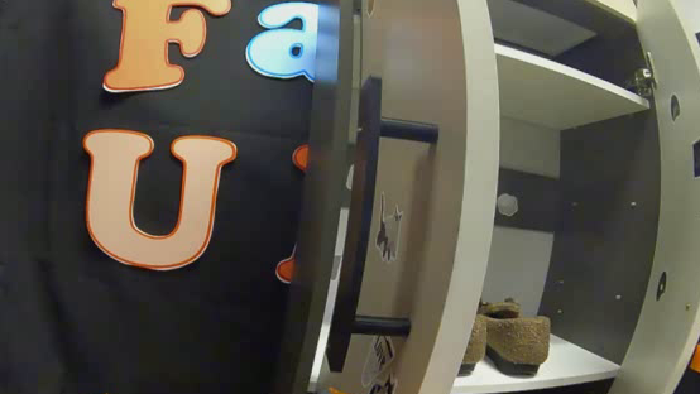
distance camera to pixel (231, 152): 751 mm
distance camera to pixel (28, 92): 612 mm
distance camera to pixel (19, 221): 609 mm
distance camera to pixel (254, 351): 768 mm
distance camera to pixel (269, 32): 776 mm
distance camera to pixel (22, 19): 592 mm
